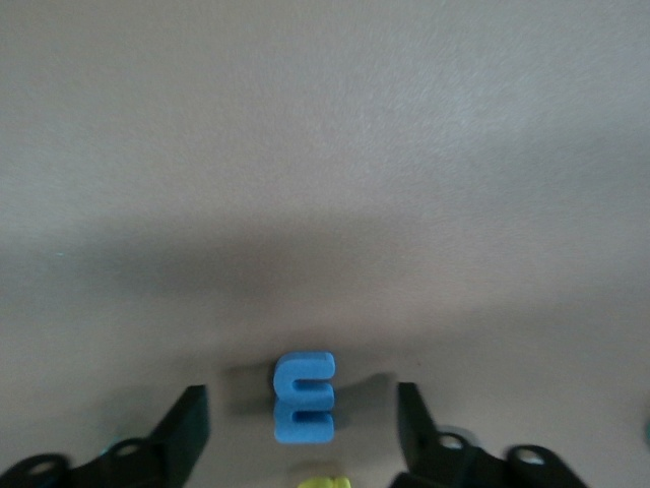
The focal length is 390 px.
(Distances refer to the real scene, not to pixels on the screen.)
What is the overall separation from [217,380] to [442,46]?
6.07 inches

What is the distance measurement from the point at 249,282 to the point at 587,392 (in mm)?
150

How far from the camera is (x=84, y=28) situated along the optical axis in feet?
0.445

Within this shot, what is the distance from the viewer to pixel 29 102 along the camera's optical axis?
0.139 meters

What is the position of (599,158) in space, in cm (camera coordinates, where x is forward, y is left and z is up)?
(15.0, -10.5, 3.5)

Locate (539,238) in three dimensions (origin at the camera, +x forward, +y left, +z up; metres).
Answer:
(0.155, -0.084, 0.004)

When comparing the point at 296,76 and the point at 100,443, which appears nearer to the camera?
the point at 296,76

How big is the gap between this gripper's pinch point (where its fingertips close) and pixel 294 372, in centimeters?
1.8

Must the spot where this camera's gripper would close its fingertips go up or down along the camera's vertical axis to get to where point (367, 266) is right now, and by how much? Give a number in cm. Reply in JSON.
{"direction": "up", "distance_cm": 5.5}

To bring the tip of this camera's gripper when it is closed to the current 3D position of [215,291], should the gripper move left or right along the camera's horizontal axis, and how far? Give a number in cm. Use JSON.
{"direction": "left", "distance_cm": 3.3}

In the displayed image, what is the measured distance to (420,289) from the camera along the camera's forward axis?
156 mm

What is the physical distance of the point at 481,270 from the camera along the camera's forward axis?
0.156 metres

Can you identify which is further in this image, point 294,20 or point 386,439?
point 386,439

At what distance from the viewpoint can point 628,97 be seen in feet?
0.482

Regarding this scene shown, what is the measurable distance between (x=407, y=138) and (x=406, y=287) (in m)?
0.057

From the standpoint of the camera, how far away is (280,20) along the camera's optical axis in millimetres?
138

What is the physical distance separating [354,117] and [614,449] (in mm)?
181

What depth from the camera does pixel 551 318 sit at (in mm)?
160

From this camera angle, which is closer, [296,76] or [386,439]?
[296,76]

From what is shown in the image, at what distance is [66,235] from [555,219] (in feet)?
0.617

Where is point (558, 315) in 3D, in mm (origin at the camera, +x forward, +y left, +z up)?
(160, -94, -28)

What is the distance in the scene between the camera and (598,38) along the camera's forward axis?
143 millimetres

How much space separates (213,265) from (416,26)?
0.115 metres

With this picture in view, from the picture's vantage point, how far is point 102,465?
0.104 meters

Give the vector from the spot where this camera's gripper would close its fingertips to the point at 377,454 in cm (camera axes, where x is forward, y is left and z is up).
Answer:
(0.3, -3.1, -2.6)
